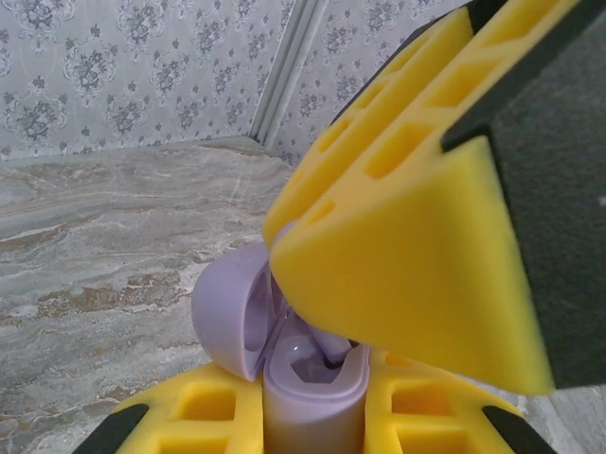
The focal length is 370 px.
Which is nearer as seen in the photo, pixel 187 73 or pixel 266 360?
pixel 266 360

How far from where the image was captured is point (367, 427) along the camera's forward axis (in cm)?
5.9

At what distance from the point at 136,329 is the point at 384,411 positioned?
301 millimetres

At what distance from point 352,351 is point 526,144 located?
0.054 metres

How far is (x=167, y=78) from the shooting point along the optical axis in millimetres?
548

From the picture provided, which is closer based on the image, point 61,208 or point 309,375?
point 309,375

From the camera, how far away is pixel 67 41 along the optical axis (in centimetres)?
41.5

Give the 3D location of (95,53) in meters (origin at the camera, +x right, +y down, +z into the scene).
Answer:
(-0.249, -0.210, 0.445)

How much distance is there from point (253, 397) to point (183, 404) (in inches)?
0.51

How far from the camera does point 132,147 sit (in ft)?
1.890

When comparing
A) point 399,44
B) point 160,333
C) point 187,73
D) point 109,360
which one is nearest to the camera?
point 109,360

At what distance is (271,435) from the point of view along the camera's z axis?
0.230ft

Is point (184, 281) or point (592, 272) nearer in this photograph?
point (592, 272)

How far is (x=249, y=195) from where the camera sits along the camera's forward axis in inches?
22.31

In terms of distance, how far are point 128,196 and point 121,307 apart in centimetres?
17.5

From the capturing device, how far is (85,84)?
459mm

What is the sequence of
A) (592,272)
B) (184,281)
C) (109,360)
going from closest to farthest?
1. (592,272)
2. (109,360)
3. (184,281)

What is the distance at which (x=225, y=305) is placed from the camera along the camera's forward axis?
0.220 ft

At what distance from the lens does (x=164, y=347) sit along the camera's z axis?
0.312 meters

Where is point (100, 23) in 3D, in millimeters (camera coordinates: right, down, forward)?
(-235, -239, 431)

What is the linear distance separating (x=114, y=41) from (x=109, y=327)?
1.163 feet

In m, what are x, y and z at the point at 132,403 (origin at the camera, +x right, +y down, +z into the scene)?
(-0.030, 0.031, 0.066)

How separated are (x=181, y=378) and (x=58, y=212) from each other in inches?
15.41
